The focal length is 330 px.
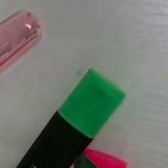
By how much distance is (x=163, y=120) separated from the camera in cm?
19.2

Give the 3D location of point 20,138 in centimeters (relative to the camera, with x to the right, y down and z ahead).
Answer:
(-4.1, 3.5, 20.6)

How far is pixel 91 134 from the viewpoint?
0.184 meters

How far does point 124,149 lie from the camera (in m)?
0.195

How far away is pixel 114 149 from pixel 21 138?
0.195 feet

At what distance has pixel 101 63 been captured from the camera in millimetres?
199

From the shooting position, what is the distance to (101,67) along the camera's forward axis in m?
0.199

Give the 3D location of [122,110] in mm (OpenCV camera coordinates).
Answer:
(22, 16, 196)

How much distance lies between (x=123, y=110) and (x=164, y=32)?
1.92 inches

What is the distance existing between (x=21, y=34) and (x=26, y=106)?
45mm

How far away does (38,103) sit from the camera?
0.672 ft

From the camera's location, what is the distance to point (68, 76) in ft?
0.663

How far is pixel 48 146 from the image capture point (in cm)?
18.6

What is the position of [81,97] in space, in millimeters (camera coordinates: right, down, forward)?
(-1, 8, 183)

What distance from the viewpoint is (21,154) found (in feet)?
0.675

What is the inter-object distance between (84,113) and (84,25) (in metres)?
0.055
